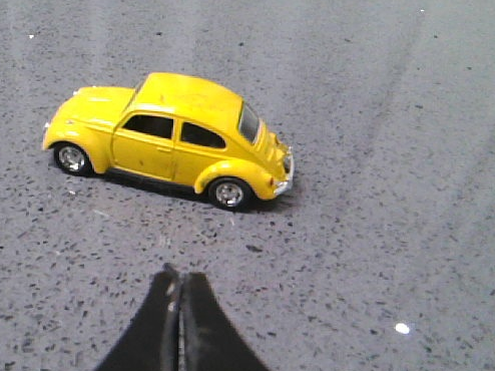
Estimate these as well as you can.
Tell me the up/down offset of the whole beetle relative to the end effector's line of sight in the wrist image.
up 1.4 centimetres

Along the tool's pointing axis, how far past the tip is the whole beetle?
about 9.2 centimetres

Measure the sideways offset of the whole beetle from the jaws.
left 0.3 centimetres

